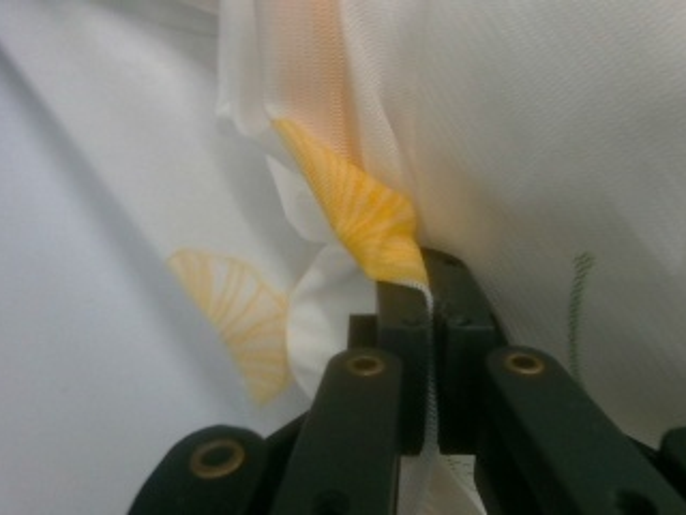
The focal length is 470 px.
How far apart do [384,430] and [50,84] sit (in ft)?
0.580

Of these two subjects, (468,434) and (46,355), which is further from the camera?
(46,355)

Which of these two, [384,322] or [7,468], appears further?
[7,468]

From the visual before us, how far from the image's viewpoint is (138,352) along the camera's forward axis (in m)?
0.142

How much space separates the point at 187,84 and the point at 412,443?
149 mm

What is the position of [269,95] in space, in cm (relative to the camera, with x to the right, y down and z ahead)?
(-1.8, -3.9, 11.3)

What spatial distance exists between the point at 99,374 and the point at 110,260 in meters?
0.035

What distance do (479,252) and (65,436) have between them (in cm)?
12.4

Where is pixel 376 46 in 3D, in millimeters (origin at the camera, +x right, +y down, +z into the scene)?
(7, -43, 95)

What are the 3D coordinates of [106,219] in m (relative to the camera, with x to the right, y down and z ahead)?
(-0.076, -0.012, 0.155)

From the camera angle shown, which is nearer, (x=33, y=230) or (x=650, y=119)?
(x=650, y=119)

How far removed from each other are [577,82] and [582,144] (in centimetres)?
1.0

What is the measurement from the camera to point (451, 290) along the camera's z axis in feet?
0.284

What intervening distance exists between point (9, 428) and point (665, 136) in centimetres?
17.1

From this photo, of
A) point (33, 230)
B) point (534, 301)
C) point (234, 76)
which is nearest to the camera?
point (534, 301)

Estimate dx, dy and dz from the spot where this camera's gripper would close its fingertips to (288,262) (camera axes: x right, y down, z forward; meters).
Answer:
(-0.033, -0.005, 0.034)

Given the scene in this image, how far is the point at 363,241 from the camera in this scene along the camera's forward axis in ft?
0.328

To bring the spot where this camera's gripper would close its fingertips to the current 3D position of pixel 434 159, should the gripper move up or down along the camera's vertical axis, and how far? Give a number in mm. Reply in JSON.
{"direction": "up", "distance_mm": 26}

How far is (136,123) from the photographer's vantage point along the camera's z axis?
0.546 feet

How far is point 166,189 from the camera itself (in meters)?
0.160

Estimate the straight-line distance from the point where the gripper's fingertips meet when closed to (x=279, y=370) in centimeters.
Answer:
4.5

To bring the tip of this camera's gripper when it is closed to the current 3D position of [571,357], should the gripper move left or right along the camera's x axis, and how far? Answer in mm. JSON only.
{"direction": "right", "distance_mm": 29}

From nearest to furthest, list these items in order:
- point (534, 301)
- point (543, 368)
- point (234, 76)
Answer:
point (543, 368), point (534, 301), point (234, 76)

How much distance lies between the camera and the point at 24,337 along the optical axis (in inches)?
5.63

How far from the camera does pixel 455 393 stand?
0.077 meters

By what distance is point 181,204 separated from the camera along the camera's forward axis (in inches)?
6.23

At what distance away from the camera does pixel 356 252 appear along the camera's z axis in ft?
0.329
